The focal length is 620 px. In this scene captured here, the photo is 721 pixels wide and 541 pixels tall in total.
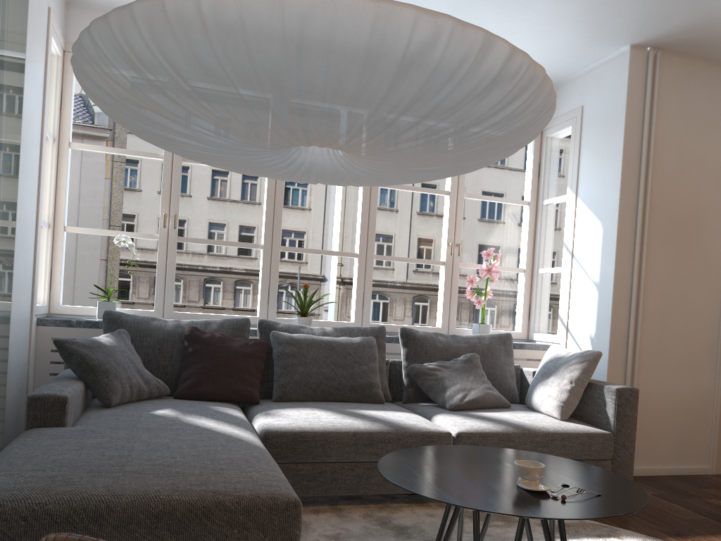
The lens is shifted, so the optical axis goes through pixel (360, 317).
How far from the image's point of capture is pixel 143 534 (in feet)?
5.67

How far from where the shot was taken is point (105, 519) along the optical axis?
1701 mm

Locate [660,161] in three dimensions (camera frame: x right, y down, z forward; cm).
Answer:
(198, -103, 410)

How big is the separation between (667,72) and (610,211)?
39.0 inches

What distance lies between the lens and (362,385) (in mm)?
3605

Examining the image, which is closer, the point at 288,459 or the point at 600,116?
the point at 288,459

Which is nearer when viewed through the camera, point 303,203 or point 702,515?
point 702,515

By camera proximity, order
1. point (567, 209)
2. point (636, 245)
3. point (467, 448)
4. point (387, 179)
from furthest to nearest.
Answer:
point (567, 209), point (636, 245), point (467, 448), point (387, 179)

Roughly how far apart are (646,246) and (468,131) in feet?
9.23

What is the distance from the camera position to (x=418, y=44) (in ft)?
4.50

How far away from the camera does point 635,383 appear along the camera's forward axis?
4.06 metres

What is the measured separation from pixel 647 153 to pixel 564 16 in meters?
1.05

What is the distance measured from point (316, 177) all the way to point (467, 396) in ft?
6.06

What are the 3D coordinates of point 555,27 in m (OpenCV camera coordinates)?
(1.20, -1.78, 3.84)

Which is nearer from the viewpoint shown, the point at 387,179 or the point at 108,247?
the point at 387,179

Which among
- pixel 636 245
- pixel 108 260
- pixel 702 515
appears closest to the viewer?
pixel 702 515

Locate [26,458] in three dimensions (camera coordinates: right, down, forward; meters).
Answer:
(-1.07, 0.45, 1.99)

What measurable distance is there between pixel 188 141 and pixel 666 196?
3.39 m

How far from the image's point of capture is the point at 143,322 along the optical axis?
11.5 ft

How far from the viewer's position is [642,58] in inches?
159

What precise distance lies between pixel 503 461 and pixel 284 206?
2255 inches

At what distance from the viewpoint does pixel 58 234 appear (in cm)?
392

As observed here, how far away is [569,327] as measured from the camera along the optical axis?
4.44 m
